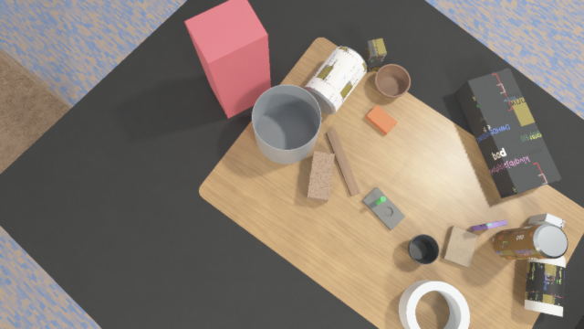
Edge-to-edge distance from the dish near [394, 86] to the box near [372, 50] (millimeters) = 6
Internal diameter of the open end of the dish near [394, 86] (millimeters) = 62
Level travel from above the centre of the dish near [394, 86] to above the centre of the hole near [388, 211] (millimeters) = 248
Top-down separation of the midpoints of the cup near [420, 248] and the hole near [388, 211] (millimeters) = 85
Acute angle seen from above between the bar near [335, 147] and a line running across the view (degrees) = 70
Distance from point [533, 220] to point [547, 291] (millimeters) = 128
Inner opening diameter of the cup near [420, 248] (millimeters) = 49
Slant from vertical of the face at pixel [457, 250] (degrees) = 90
